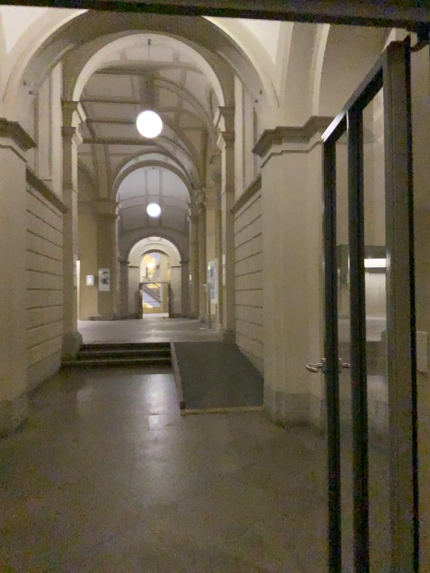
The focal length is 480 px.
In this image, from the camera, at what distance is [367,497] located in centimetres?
172

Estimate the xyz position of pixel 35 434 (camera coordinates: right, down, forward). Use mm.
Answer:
(-1725, 1491, 4629)

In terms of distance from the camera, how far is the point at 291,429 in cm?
472

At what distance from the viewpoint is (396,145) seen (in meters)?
1.39

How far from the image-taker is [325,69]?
4.71 meters

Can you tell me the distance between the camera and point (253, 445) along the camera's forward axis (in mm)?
4238

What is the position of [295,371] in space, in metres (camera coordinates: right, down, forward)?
(0.83, 0.93, 4.87)

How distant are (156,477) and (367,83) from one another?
3025mm

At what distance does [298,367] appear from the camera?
4.84 metres

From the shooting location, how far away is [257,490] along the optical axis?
3289 millimetres

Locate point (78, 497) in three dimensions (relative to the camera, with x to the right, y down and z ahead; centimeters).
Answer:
(-91, 145, 321)

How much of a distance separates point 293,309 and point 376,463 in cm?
327

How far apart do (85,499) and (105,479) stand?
0.34 metres

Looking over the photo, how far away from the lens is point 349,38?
15.2ft

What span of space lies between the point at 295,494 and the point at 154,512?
0.94 m

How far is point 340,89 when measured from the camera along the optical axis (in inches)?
183
